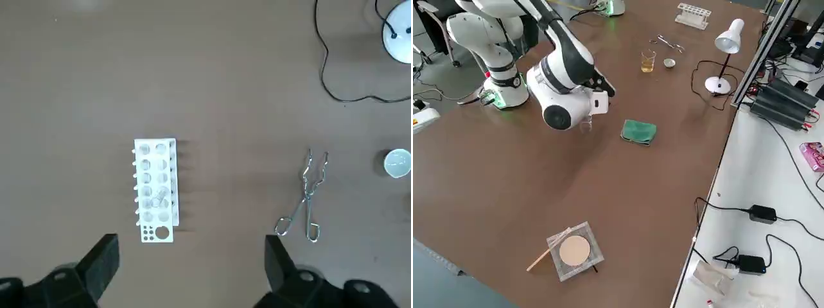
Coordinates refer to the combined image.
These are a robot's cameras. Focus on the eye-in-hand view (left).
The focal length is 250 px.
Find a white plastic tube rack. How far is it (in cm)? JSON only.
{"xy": [156, 190], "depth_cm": 52.6}
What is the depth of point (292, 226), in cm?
62.6
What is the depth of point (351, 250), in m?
0.63
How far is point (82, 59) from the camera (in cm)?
59.0
